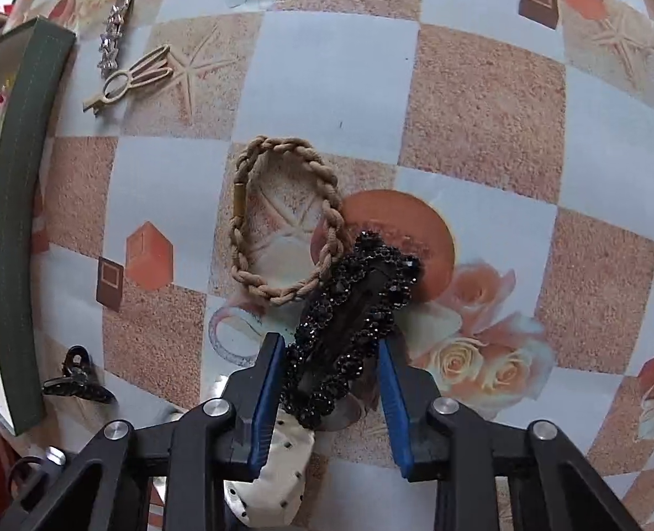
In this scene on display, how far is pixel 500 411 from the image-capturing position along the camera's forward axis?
0.122 meters

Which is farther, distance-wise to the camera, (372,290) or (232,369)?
(232,369)

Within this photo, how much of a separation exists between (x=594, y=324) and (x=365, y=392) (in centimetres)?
10.3

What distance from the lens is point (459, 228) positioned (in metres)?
0.117

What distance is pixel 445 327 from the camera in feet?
0.400

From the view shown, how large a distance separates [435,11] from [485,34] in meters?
0.022

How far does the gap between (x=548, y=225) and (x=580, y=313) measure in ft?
0.134

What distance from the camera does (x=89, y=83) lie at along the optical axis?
0.452 ft

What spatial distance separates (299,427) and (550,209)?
0.129 metres

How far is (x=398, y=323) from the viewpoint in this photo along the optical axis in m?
0.125

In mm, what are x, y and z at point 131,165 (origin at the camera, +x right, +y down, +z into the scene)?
(-93, -47, 137)

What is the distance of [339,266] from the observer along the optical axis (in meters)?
0.119

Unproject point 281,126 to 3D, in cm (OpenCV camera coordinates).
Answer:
(-1.8, -5.4, 12.3)

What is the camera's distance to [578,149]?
0.338 feet

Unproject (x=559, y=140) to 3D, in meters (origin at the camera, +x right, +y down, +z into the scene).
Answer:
(0.092, -0.049, 0.104)

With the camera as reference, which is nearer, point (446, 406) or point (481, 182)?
point (446, 406)

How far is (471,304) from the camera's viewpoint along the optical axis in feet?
0.391

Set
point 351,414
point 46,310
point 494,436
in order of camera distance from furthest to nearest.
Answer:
point 46,310 > point 351,414 > point 494,436

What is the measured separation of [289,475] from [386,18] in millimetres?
183

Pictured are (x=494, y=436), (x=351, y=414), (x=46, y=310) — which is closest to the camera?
(x=494, y=436)

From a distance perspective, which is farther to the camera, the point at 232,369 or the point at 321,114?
the point at 232,369

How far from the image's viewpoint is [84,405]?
0.167m

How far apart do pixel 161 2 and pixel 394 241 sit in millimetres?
174
